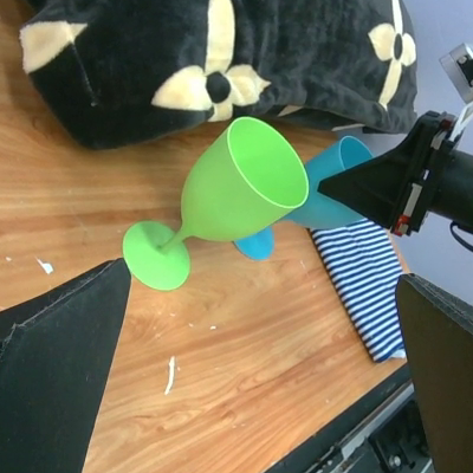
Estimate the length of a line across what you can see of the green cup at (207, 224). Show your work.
True size ≈ 18.3 cm
Endpoints: (149, 285), (287, 142)
Size in pixels = sqrt((287 - 149)^2 + (285 - 142)^2) = 199 px
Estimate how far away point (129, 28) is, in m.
0.37
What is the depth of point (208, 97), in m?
0.42
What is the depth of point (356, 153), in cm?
48.3
